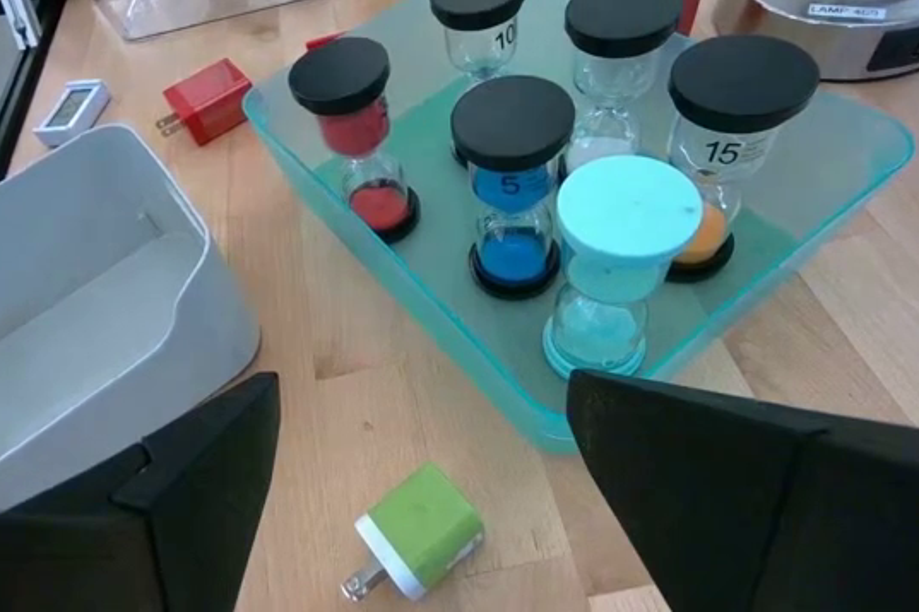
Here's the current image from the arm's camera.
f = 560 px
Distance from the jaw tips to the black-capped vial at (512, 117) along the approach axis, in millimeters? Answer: 126 mm
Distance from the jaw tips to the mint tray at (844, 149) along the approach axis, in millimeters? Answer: 142 mm
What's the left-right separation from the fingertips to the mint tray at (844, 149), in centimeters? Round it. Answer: 18 cm to the right
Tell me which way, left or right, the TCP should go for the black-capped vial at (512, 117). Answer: right
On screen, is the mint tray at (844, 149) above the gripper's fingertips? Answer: yes
